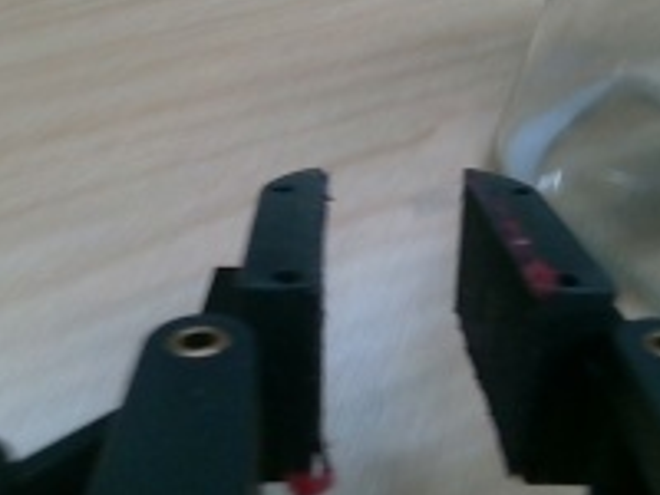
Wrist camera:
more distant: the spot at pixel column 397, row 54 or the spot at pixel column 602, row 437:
the spot at pixel column 397, row 54
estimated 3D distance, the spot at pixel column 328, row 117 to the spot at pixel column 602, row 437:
11 centimeters
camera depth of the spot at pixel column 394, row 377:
13 centimeters
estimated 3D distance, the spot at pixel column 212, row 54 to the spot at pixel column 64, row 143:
5 centimeters
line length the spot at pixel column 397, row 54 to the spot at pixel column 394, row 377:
9 centimeters
